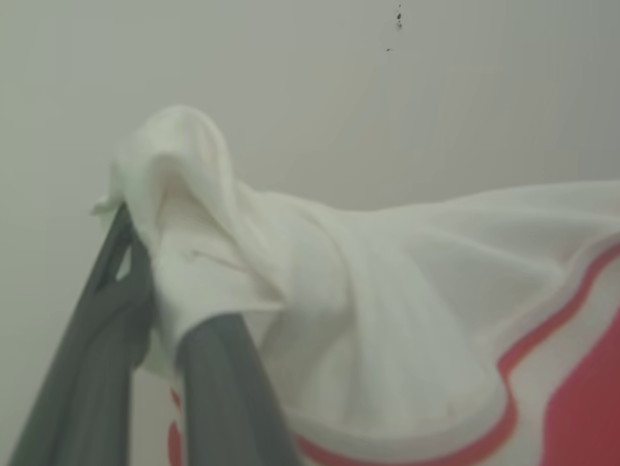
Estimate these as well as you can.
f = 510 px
The depth of the spot at pixel <556, 95> is 52.2 cm.
Measured from the camera, the spot at pixel <46, 147> is 36.9 cm away.
Measured from the camera, the spot at pixel <68, 110> is 37.8 cm away.
The distance from the spot at pixel <556, 95> to the spot at pixel <544, 1> is 8.8 cm.
From the viewpoint of this photo, the spot at pixel <56, 25> is 36.5 cm away.
In camera coordinates, the spot at pixel <544, 1> has a depth of 51.2 cm.
The estimated depth of the spot at pixel <487, 45> from the camera is 50.4 cm.
